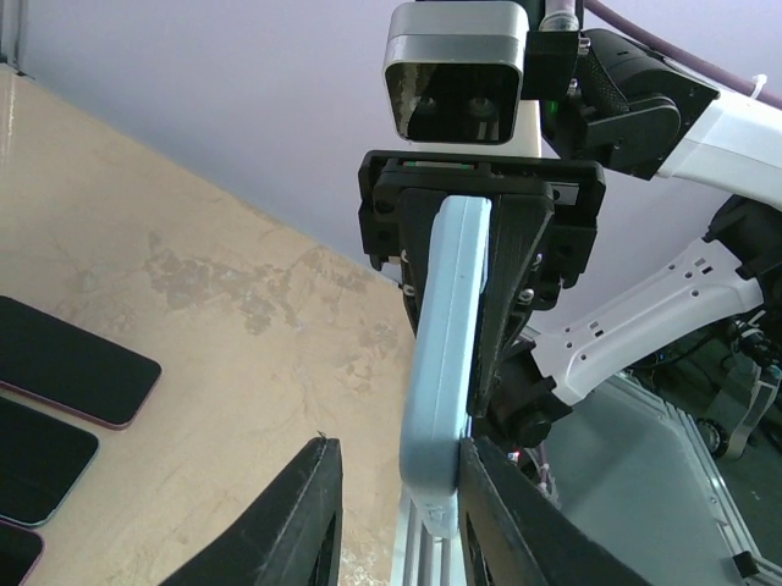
the phone @ (55, 363) lateral offset from jaws (centimeters):
27 to the left
the phone @ (55, 363) forward offset from the fingertips along the gripper's axis (centimeters):
24
